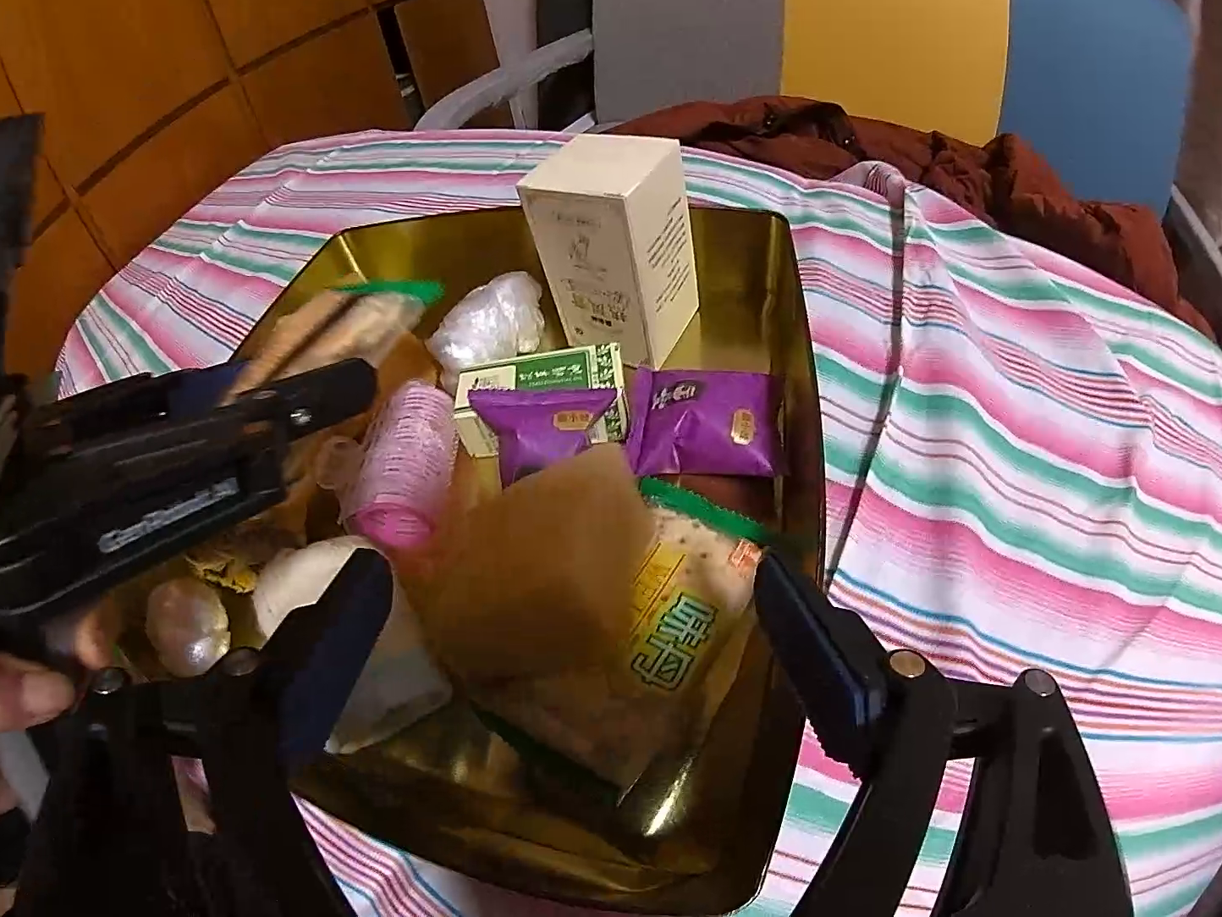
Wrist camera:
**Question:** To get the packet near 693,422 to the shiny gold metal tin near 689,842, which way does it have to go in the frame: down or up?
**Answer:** Down

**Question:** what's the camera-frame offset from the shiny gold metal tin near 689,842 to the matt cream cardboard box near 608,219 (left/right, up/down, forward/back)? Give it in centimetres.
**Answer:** 2.4 centimeters left, 20.7 centimeters up and 6.2 centimeters forward

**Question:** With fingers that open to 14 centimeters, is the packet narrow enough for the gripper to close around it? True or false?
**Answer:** True

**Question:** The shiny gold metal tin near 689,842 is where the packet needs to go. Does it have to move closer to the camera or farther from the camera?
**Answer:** Closer

